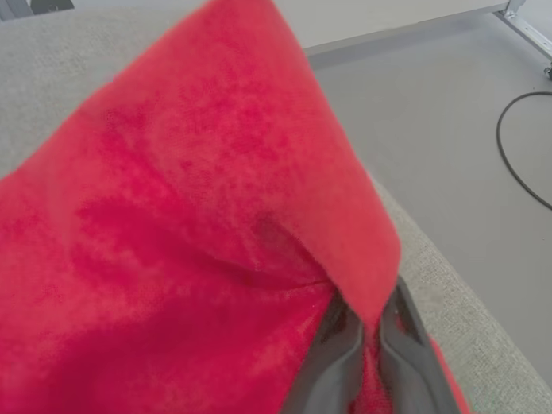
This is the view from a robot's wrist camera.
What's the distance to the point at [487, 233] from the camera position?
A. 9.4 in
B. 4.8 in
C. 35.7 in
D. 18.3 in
D
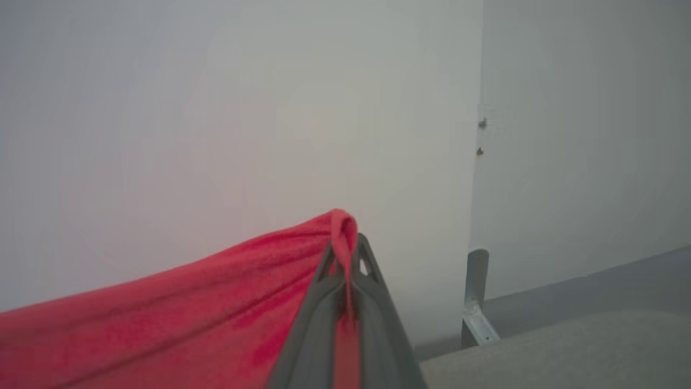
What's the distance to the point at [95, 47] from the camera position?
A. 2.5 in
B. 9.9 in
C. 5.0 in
B
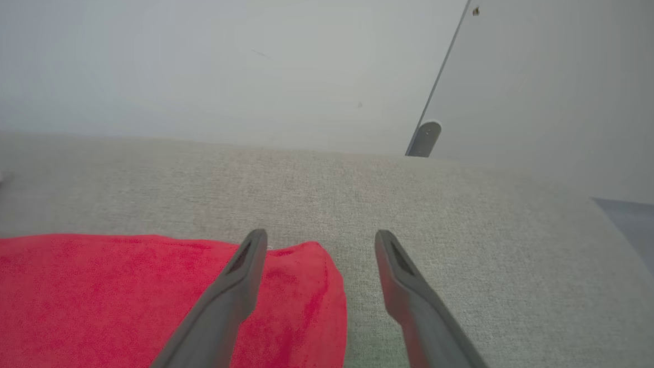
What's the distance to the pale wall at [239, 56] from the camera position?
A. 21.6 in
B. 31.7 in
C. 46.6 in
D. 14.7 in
D
